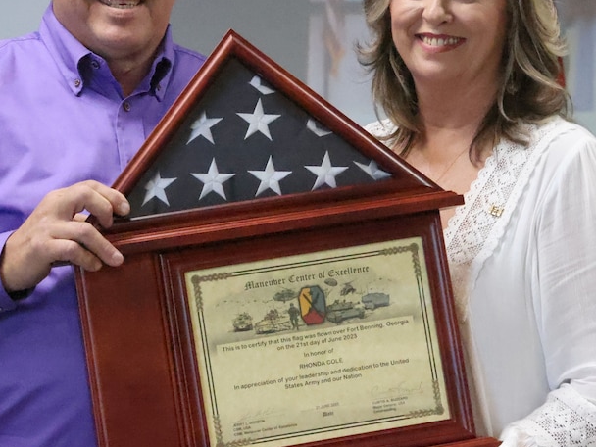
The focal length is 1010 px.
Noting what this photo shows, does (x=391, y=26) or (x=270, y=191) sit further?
(x=391, y=26)

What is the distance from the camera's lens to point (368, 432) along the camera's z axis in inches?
50.4

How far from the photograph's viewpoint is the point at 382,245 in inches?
50.1

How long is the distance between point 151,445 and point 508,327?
1.64 feet

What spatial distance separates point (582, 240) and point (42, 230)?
2.28 feet

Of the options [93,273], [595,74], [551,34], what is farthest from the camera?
[595,74]

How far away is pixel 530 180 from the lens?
1.39 meters

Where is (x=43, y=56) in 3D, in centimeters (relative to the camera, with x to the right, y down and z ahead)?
(-39, -26, 154)

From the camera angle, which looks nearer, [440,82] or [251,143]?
[251,143]

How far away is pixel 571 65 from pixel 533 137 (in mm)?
1434

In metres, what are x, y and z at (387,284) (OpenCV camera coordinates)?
(0.11, 0.08, 1.28)

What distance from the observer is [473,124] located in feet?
5.00

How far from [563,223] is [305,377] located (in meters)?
0.40

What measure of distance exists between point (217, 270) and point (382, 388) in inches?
10.1

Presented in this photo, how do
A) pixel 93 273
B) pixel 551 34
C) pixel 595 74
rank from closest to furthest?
pixel 93 273, pixel 551 34, pixel 595 74

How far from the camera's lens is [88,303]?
121 centimetres

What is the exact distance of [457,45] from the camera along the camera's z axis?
4.74 ft

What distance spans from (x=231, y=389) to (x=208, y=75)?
387 mm

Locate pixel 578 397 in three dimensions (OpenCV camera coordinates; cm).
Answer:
(36, 23, 133)

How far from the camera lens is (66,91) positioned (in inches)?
59.2

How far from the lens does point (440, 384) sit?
1292mm

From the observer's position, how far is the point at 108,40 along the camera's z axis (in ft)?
4.83
